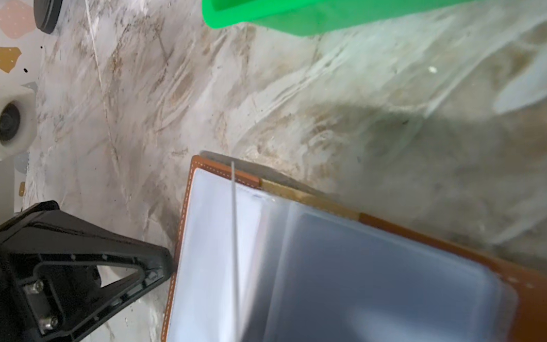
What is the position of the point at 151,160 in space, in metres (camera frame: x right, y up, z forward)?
(-0.082, 0.006, 0.223)

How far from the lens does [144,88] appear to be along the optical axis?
0.788ft

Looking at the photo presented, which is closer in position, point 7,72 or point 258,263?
point 258,263

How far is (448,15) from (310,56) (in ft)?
0.159

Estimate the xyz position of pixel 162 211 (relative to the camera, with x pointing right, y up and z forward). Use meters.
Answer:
(-0.070, -0.024, 0.208)

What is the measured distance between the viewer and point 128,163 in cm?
24.9

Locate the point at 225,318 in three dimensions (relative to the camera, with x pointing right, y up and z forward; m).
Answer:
(-0.021, -0.059, 0.145)

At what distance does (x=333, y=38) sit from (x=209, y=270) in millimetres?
105

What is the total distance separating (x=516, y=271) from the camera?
8.5 centimetres

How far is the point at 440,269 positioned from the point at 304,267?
42 mm

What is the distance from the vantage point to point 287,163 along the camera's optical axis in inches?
5.60

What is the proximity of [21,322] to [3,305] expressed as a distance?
0.044 ft

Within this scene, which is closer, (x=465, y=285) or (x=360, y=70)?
(x=465, y=285)

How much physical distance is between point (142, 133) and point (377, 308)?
192mm

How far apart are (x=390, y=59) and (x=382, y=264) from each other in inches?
2.37

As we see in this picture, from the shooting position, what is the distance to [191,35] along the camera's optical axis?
0.204 m

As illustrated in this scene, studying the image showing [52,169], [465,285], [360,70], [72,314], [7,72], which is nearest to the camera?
[465,285]

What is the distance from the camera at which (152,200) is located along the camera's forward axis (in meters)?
0.217

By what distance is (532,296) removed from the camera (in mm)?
81

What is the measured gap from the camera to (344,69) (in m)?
0.129

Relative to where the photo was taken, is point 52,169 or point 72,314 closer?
point 72,314

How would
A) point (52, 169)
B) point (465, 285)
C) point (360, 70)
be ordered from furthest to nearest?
point (52, 169)
point (360, 70)
point (465, 285)

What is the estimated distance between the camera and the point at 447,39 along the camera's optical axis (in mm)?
106
